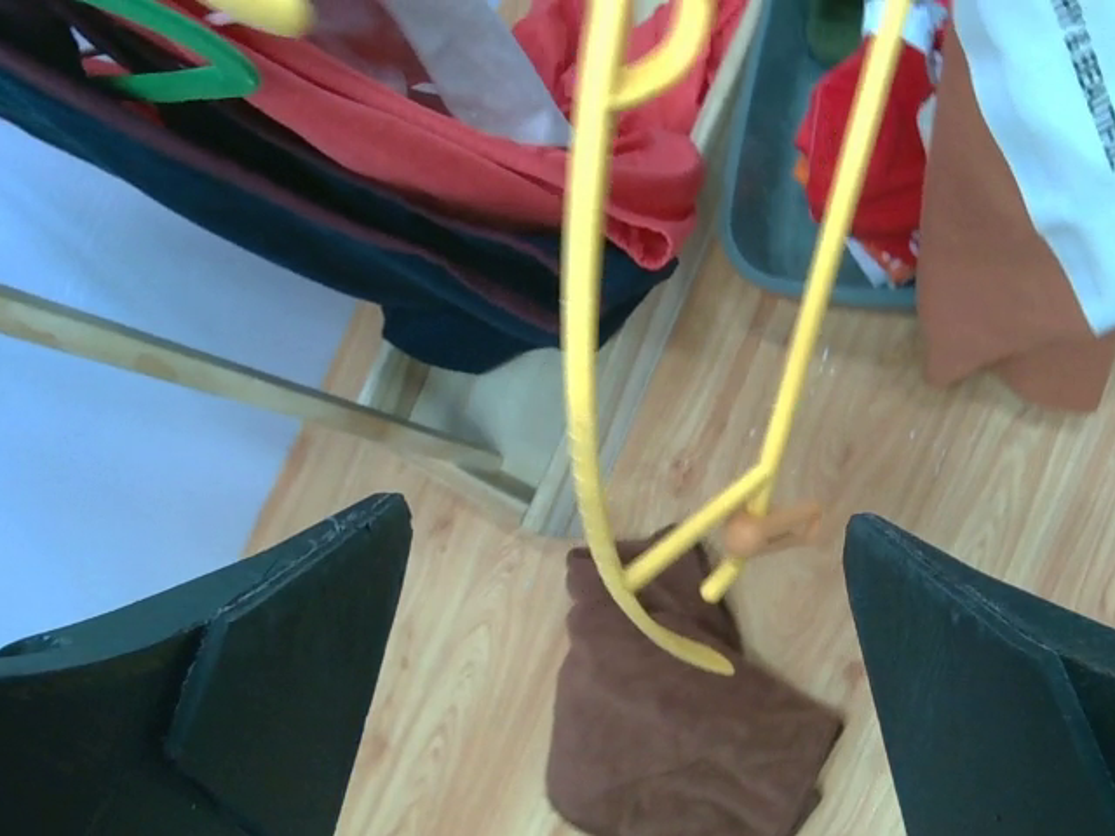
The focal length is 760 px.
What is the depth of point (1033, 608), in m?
0.094
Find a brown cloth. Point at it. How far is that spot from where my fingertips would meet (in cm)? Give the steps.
Where the fingertips would meet: at (623, 519), depth ≈ 14.9 cm
Brown cloth: at (692, 749), depth ≈ 42.2 cm
Forward = object depth - fingertip depth = 42.2 - 14.9 = 27.3 cm
Right of the fingertips ≈ 3.8 cm
Down from the fingertips ≈ 16.4 cm
Distance = √(forward² + right² + down²) = √(27.3² + 3.8² + 16.4²) = 32.1 cm
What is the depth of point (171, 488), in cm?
69.7
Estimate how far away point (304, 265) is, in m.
0.384
